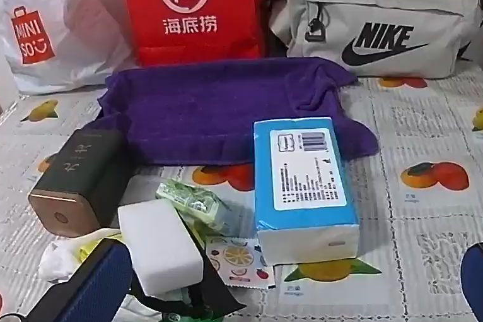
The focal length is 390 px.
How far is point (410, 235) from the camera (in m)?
0.376
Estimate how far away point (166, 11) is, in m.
0.602
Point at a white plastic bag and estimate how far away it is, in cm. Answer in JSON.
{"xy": [62, 42], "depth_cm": 54.7}
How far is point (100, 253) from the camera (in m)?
0.094
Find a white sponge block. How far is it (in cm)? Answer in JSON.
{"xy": [168, 261], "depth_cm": 27.5}
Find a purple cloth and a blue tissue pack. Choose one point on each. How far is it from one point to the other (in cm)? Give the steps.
Purple cloth: at (181, 113), depth ≈ 55.4 cm
Blue tissue pack: at (304, 210), depth ≈ 33.3 cm
Offset across the image ≈ 19.9 cm
Depth offset = 55.4 - 33.3 = 22.1 cm
Straight-line distance = √(offset across the image² + depth offset²) = √(19.9² + 22.1²) = 29.7 cm
